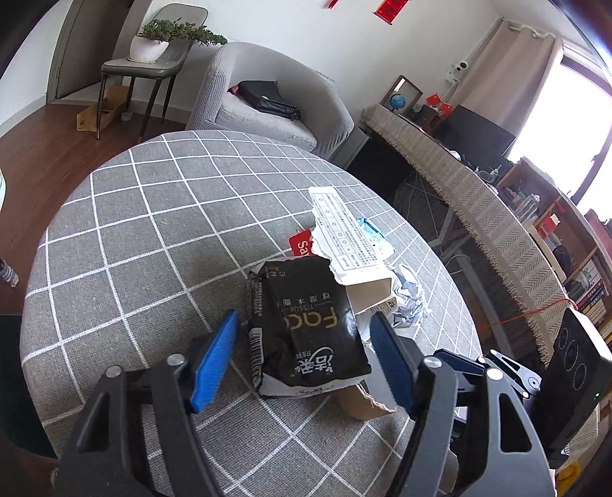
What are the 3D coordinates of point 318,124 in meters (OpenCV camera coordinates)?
(0.071, -0.627, 1.020)

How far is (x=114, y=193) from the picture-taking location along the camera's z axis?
0.410 ft

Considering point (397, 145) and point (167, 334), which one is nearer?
point (167, 334)

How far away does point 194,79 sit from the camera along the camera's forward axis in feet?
3.362

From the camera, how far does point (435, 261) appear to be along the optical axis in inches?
13.40

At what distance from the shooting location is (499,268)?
58.2 centimetres

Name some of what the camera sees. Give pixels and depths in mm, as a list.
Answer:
- black tissue pack (310,325): 102 mm
- torn white box (350,245): 117 mm

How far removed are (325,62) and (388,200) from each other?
110.7cm

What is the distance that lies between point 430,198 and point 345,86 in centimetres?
94.8

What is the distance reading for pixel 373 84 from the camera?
1.257m

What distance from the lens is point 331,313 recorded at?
0.107 meters

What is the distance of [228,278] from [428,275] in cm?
26.9

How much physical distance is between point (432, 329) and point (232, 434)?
216 mm

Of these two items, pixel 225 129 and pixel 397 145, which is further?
pixel 397 145

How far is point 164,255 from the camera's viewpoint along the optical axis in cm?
12.4

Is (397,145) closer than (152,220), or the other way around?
(152,220)

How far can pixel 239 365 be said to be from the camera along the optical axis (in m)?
0.107

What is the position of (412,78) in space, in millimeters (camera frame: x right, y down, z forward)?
(779, -1261, 1204)
